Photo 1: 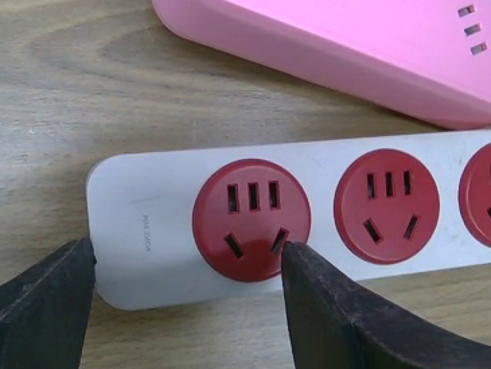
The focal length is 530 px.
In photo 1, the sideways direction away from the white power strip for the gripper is right.
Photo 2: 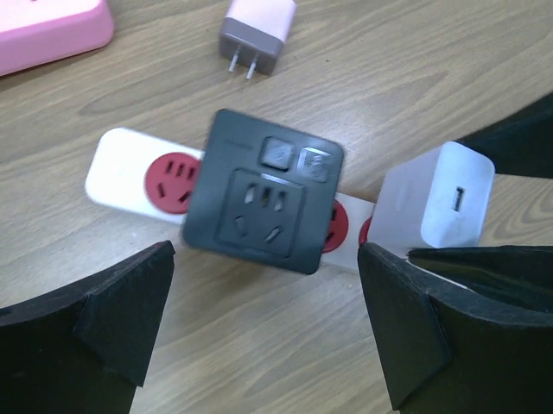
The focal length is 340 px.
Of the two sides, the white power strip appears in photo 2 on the left.
